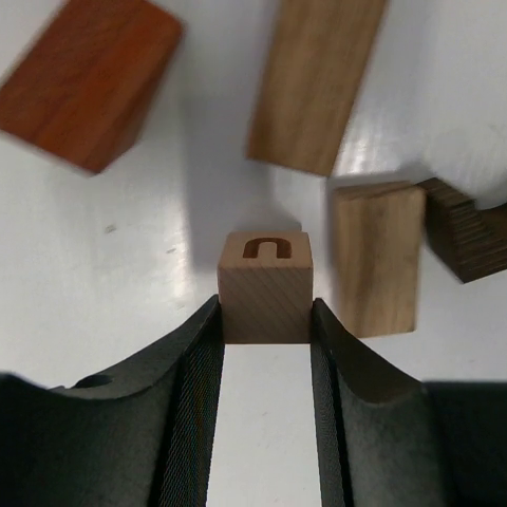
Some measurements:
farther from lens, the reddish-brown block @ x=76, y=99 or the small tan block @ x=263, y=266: the small tan block
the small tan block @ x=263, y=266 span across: 1.1in
